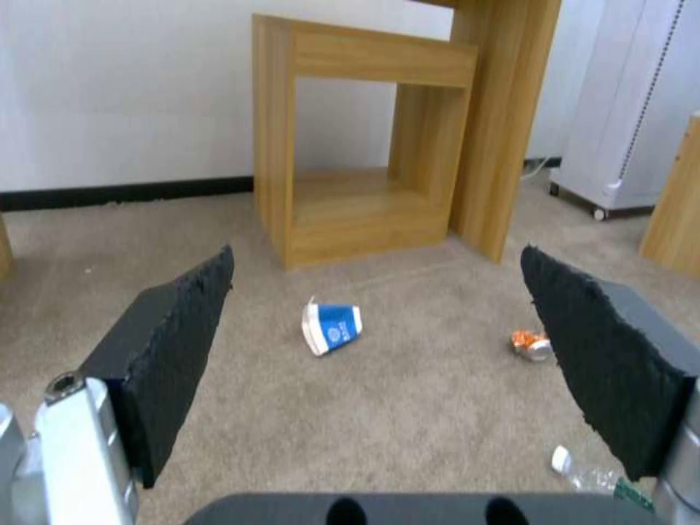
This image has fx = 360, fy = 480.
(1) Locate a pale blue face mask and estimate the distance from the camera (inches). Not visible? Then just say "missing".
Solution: missing
(2) Do you see a blue-white paper cup anywhere? Write 1 for yes and 0 for no.
Solution: 1
(3) State how much farther from the camera the crushed can at pixel x=531, y=345 is than the spot at pixel x=390, y=408. Use inches. Reply in plain English. Not visible? Then just say "missing".
Solution: The crushed can at pixel x=531, y=345 is farther from the camera than the spot at pixel x=390, y=408 by 4 inches.
(4) Let me know the depth of the small bottle. Use inches. Reply in plain English. Not visible? Then just say "missing".
Solution: Seen from the camera, the small bottle lies at a depth of 23 inches.
